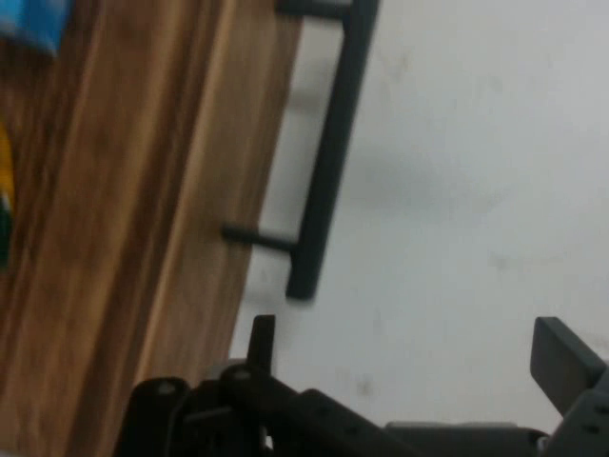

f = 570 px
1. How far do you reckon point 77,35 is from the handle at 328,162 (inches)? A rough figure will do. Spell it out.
Five inches.
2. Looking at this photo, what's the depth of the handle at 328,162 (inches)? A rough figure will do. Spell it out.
Twelve inches.
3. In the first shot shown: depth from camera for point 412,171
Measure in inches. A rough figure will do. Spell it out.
Fourteen inches.
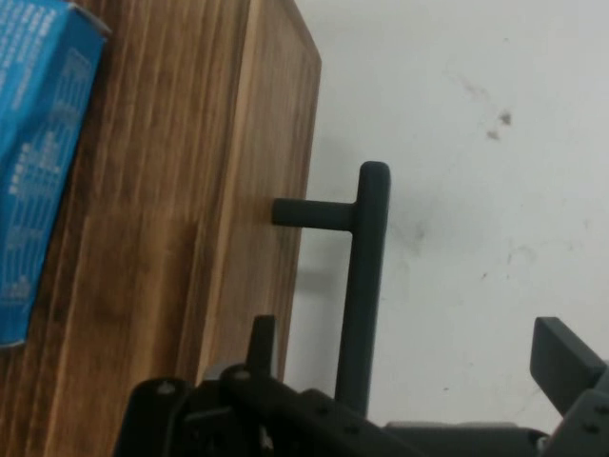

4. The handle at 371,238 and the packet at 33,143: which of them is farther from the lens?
The handle.
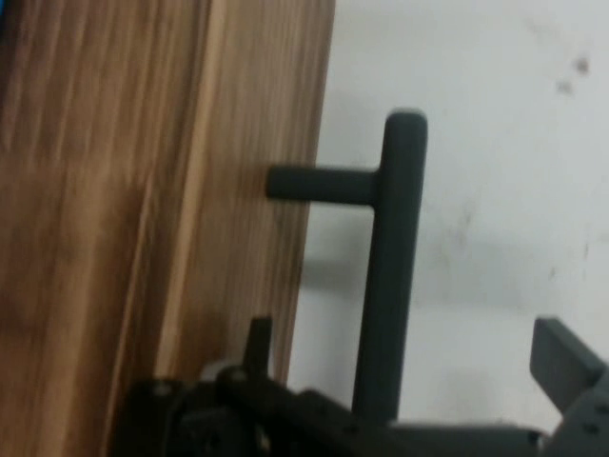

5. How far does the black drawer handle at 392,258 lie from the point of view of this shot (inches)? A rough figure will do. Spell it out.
Eight inches.
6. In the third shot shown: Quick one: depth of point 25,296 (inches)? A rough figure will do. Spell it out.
Six inches.
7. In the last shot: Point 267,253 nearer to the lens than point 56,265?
No.
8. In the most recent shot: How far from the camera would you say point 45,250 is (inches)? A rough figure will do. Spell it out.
Six inches.
